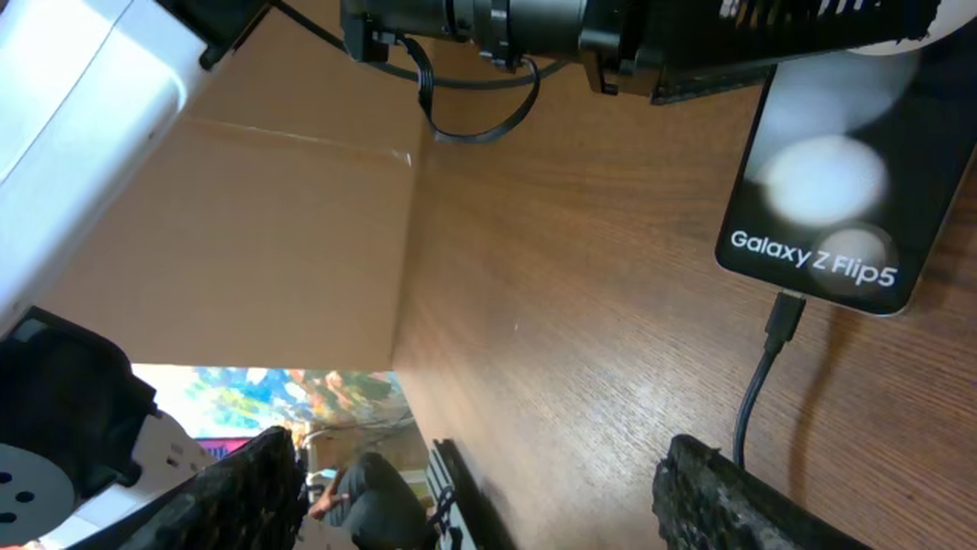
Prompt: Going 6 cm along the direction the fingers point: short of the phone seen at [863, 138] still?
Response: yes

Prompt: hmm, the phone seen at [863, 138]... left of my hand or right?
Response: right

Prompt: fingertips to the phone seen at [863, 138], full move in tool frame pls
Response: right: 14.6 cm; up: 4.0 cm; forward: 12.4 cm

